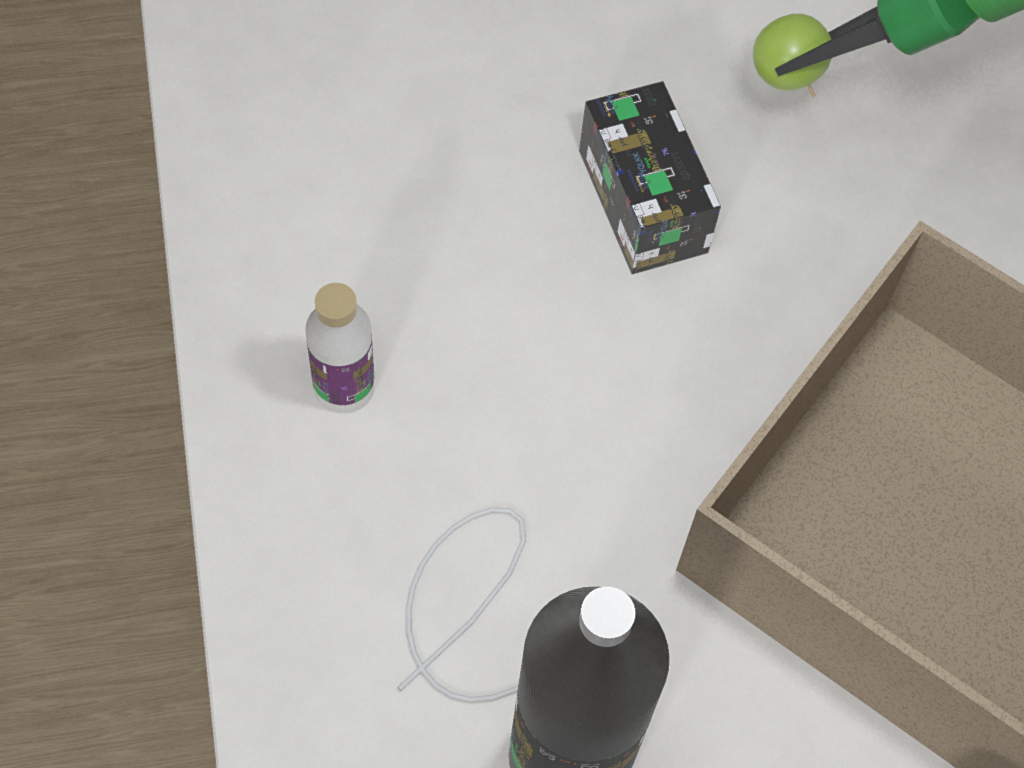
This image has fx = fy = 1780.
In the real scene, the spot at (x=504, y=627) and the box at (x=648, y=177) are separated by thirty-seven centimetres, point to point.
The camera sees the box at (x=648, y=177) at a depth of one hundred forty-one centimetres.
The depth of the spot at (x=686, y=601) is one hundred thirty-three centimetres.
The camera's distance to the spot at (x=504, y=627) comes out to one hundred thirty-one centimetres.
